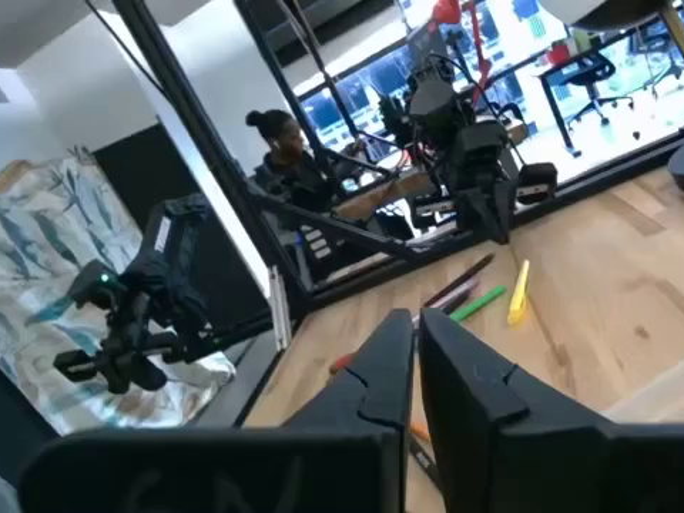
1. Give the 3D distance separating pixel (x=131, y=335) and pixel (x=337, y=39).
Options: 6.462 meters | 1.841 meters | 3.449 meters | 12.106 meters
3.449 meters
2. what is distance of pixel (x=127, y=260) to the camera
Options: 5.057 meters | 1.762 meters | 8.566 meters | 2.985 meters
2.985 meters
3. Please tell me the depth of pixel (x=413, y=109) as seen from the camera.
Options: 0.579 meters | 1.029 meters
0.579 meters
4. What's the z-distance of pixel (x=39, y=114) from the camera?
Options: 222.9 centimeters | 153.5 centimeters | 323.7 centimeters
323.7 centimeters
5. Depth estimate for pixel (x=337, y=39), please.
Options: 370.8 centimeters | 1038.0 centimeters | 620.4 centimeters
370.8 centimeters
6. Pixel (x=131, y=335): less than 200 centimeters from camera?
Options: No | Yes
Yes
